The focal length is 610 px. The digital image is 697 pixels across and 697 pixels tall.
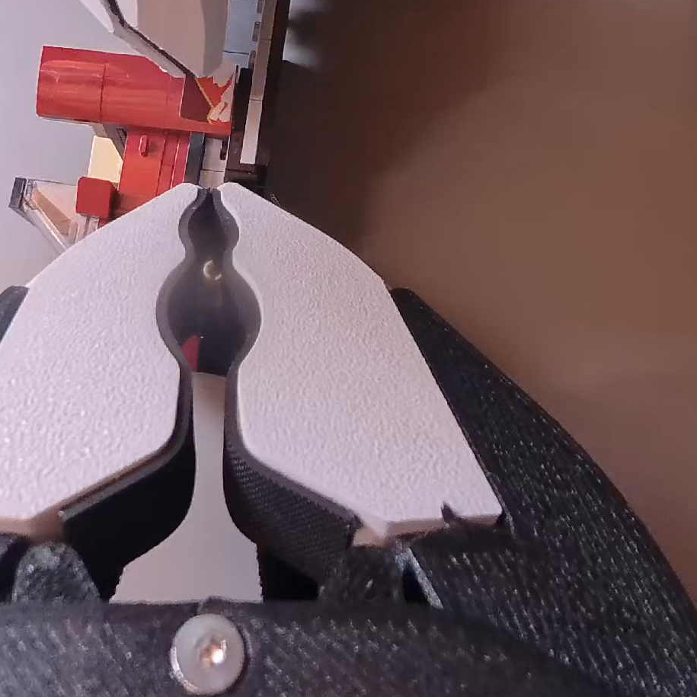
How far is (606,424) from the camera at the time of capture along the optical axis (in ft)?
0.711

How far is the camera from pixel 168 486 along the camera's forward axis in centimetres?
7.3

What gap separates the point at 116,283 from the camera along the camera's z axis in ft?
0.298

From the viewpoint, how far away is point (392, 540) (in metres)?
0.070

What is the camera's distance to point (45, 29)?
0.613ft

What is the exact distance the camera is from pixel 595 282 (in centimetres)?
21.9

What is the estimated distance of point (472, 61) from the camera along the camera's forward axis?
8.55 inches

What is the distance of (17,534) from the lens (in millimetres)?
61

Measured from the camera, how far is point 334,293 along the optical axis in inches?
3.83
